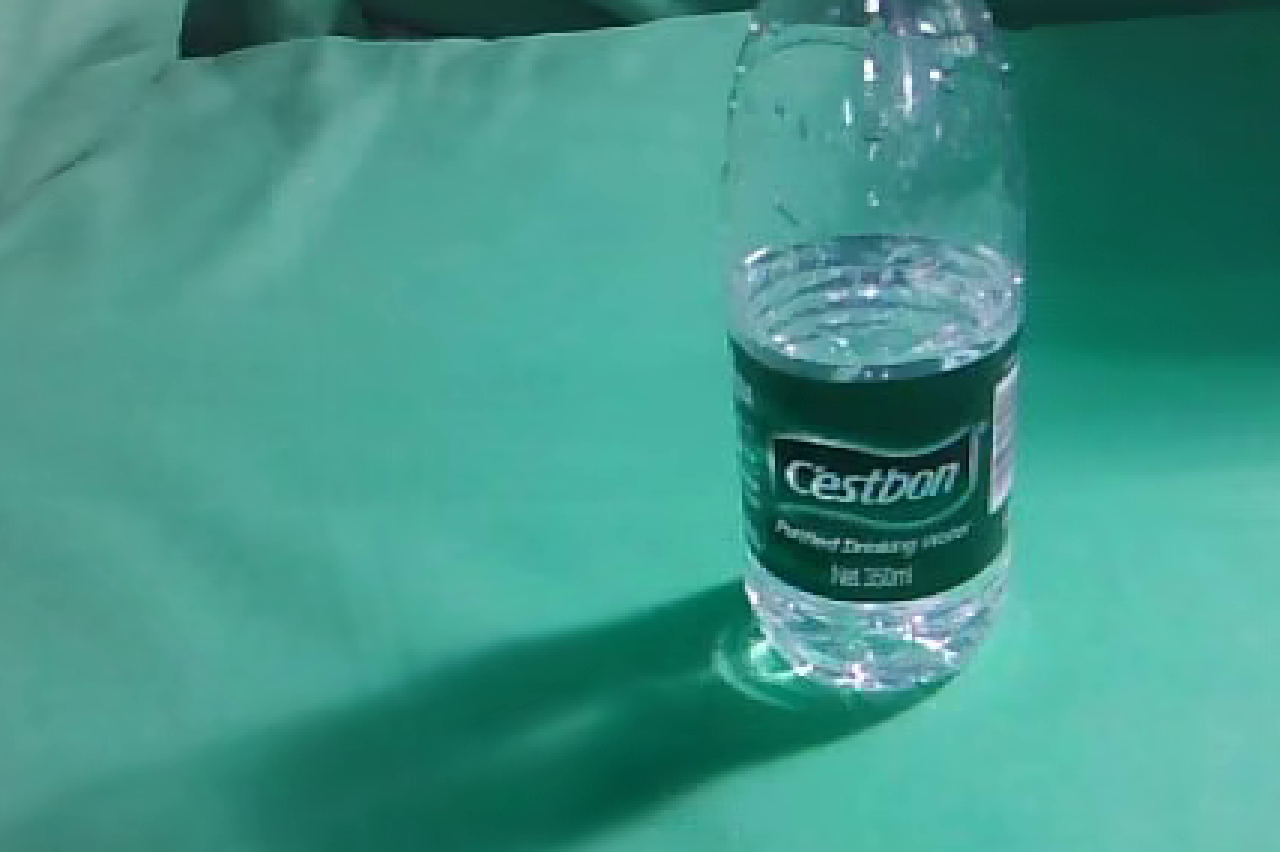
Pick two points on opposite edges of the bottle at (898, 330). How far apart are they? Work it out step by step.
True span ≈ 5.4 cm
Opposite edges: (731, 330), (1018, 330)
Span in pixels = 1018 - 731 = 287 px
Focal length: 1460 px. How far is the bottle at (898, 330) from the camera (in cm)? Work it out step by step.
Depth = focal length · true span / span in pixels = 1460 · 5.4 / 287 = 27.5 cm
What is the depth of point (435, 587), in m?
0.352
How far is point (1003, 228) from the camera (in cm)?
26.9
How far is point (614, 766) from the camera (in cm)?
30.7
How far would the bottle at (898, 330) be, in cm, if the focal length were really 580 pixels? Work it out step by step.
Depth = focal length · true span / span in pixels = 580 · 5.4 / 287 = 10.9 cm
